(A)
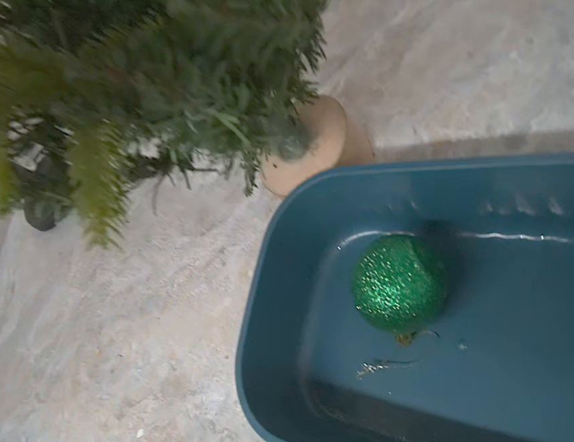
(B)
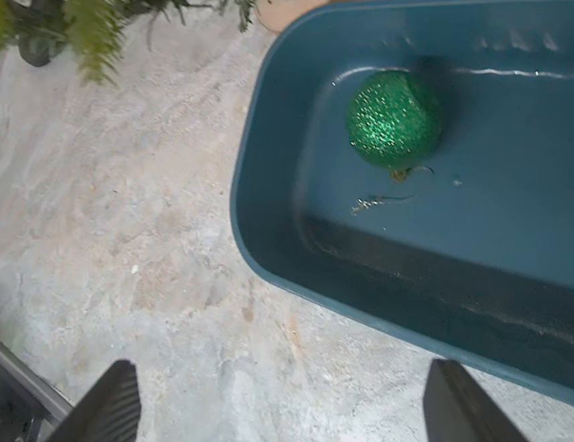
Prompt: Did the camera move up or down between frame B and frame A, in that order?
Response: up

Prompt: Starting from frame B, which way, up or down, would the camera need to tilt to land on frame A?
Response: up

